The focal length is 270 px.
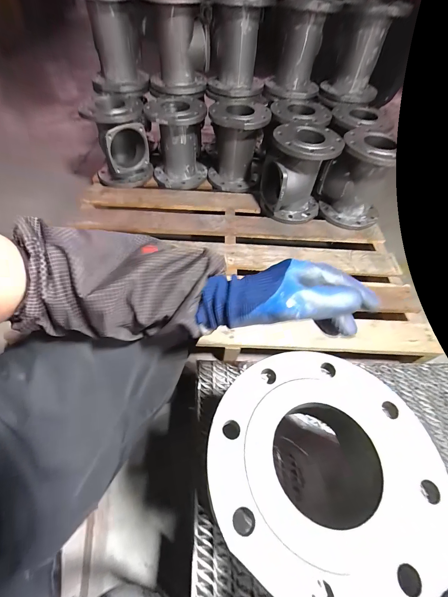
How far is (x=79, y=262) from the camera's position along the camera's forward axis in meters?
0.25

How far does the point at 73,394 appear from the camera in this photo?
12.18 inches

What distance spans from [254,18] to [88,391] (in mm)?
1089

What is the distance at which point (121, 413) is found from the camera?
1.124ft

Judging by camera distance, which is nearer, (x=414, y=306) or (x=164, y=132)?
(x=414, y=306)

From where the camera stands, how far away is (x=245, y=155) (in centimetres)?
97.5

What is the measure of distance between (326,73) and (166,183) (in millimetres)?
761

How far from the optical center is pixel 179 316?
0.26m

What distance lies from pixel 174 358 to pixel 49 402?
153mm

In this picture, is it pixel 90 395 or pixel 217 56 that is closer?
pixel 90 395

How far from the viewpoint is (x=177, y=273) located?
0.27m

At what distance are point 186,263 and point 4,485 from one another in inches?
11.53

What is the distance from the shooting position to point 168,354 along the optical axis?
0.37m

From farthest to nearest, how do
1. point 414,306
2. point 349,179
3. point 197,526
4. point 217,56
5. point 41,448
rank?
point 217,56 → point 349,179 → point 414,306 → point 197,526 → point 41,448

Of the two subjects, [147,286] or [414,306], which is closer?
[147,286]

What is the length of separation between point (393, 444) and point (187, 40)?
1.25 meters

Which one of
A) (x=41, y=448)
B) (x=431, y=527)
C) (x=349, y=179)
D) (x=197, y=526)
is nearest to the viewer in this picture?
(x=431, y=527)

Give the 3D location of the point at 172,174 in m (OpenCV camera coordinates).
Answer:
(-0.205, -0.489, 1.047)

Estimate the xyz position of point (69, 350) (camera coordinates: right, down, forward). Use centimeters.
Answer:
(-18.2, 6.1, 30.9)

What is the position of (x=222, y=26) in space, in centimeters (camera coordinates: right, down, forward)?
(-0.5, -85.7, 84.2)

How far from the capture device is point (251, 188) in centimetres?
106.0

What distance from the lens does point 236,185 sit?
3.397ft

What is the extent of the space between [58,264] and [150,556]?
0.61 meters
